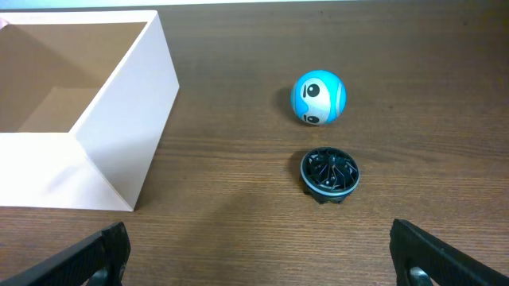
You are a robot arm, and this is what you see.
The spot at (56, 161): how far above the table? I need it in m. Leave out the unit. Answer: 0.076
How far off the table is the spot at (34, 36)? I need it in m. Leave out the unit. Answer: 0.079
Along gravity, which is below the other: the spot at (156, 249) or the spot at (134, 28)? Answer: spot at (156, 249)
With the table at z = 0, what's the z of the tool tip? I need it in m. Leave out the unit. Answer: 0.124
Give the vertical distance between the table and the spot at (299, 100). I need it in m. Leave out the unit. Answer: 0.041
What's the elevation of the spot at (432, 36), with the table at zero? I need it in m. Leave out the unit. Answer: 0.000
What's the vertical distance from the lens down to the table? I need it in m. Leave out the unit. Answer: 0.218
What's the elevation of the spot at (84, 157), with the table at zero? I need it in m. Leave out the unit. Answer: 0.082
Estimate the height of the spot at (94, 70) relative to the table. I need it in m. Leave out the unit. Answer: 0.029
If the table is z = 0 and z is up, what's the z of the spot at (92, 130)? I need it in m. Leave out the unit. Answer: 0.092
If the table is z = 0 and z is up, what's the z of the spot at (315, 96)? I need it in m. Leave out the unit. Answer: 0.050
